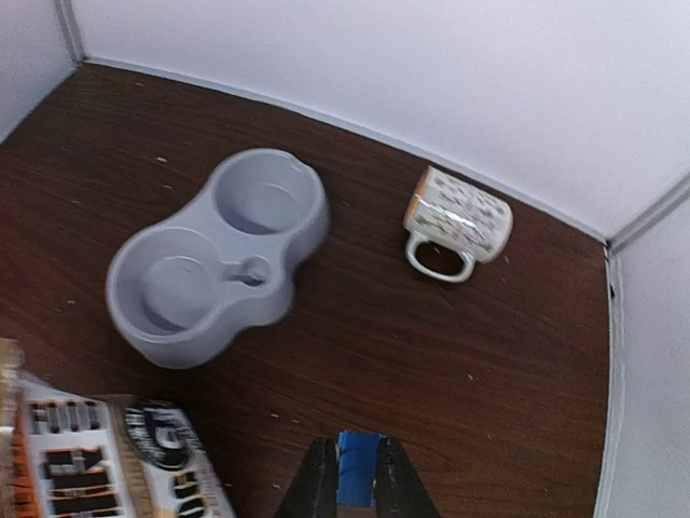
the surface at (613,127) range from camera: 42 cm
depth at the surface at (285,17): 45 cm
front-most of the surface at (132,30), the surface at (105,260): the surface at (105,260)
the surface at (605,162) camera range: 47 cm
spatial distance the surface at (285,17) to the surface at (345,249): 35 cm
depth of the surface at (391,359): 40 cm
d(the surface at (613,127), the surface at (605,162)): 7 cm
